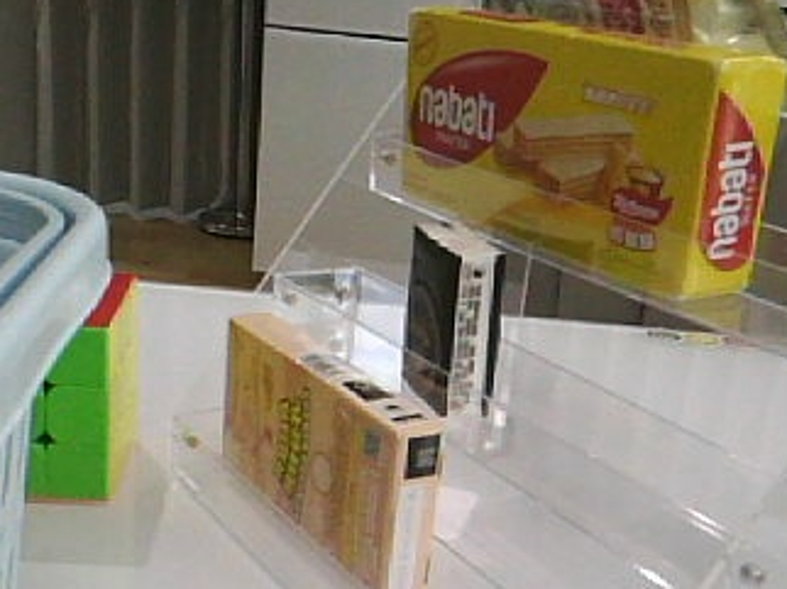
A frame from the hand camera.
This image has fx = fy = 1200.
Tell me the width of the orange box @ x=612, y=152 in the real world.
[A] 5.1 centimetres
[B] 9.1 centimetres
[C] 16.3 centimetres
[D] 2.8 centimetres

B

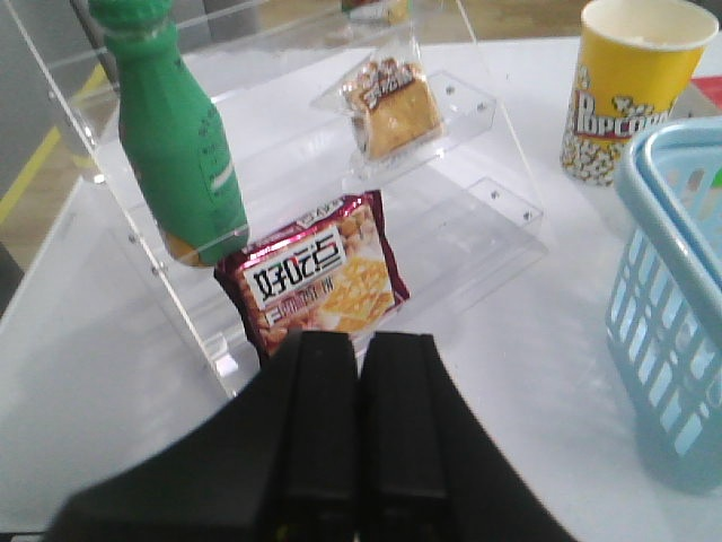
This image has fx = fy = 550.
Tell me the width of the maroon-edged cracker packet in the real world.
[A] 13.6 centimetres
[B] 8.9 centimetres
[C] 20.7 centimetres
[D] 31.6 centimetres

A

